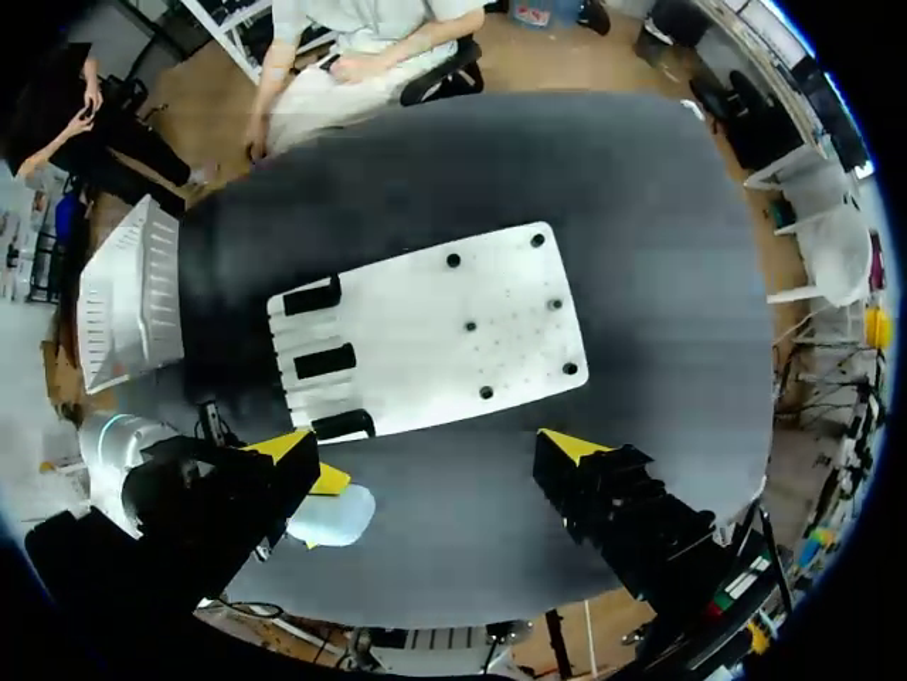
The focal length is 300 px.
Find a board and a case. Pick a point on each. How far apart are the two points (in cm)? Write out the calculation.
Board: at (454, 334), depth: about 26.7 cm
Case: at (333, 515), depth: about 13.3 cm
Difference in the image plane: about 12.0 cm
Depth difference = 26.7 - 13.3 = 13.4 cm
Total distance = sqrt(difference in the image plane^2 + depth difference^2) = sqrt(12.0^2 + 13.4^2) = 18.0 cm
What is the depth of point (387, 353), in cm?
27.1
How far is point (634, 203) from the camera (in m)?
0.260
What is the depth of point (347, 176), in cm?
28.5
